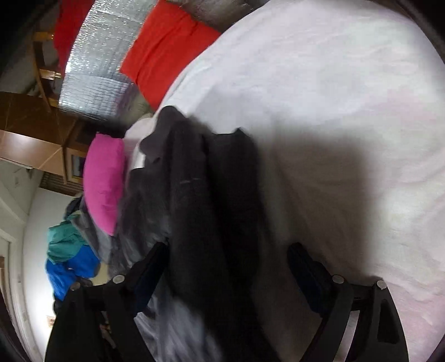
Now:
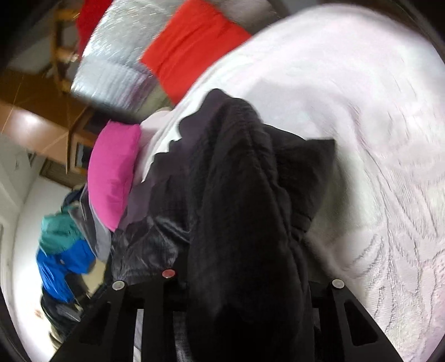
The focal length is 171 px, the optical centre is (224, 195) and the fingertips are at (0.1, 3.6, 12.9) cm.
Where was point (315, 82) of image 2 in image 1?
[256, 87]
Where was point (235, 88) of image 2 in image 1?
[193, 99]
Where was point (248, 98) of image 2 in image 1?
[199, 111]
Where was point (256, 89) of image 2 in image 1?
[207, 100]
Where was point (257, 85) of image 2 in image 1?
[209, 96]
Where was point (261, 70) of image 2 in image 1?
[214, 78]
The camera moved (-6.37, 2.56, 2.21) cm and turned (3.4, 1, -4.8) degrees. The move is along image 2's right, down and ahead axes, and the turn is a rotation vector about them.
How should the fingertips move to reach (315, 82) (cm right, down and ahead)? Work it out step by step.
Same point in image 1: (256, 87)
Lens distortion: too large to triangulate
Depth ≈ 14.4 cm
Right of the camera ≈ 10.4 cm
Down from the camera ≈ -13.0 cm
Offset = (right, down, depth) − fingertips = (10.4, -13.0, 14.4) − (0.1, 3.6, 12.9) = (10.3, -16.6, 1.5) cm
Would the fingertips close on that exact spot? no
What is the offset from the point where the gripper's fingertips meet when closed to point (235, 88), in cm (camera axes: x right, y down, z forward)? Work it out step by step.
Same point in image 1: (193, 99)
Lens distortion: too large to triangulate
Depth ≈ 25.8 cm
Right of the camera ≈ 1.8 cm
Down from the camera ≈ -18.8 cm
Offset = (right, down, depth) − fingertips = (1.8, -18.8, 25.8) − (0.1, 3.6, 12.9) = (1.7, -22.4, 12.9) cm
Would the fingertips close on that exact spot? no
